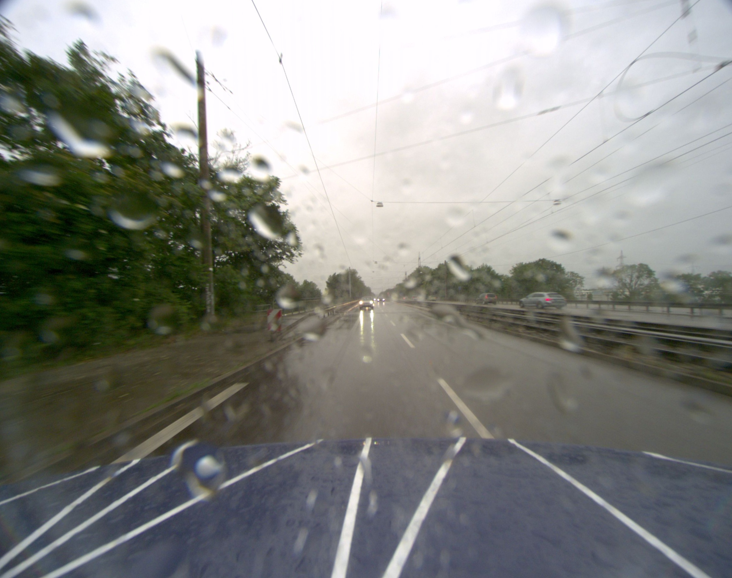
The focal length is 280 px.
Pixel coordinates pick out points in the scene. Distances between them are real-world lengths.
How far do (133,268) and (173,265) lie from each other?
385cm

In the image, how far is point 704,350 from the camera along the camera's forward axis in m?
6.53

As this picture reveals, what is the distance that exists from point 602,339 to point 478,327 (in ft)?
15.2

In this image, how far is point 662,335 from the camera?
9.60m

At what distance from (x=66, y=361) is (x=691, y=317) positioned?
28.4 meters

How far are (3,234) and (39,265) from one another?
0.68 meters

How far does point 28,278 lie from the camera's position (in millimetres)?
5491

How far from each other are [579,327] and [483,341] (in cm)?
525

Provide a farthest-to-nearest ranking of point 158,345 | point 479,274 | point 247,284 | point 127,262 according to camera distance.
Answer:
point 479,274 → point 247,284 → point 158,345 → point 127,262

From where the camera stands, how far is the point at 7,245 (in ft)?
16.9

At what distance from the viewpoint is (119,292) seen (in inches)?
297

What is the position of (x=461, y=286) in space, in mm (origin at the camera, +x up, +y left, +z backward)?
(413, -24276, -69713)

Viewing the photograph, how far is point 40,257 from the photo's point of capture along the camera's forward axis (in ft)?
17.4

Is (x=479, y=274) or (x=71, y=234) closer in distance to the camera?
(x=71, y=234)

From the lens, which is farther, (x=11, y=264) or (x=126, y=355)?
(x=126, y=355)

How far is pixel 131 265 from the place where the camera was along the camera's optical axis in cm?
783

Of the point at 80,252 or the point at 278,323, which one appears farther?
the point at 278,323

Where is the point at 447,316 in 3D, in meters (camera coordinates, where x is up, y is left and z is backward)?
(-1.82, -5.31, -17.90)

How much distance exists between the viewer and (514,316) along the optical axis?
55.5 feet

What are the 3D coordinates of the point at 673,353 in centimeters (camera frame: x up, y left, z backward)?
(-156, -741, -655)

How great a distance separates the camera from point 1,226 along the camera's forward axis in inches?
202

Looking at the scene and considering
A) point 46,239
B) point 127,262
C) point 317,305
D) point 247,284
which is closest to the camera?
point 46,239

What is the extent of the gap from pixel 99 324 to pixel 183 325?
11.6 ft
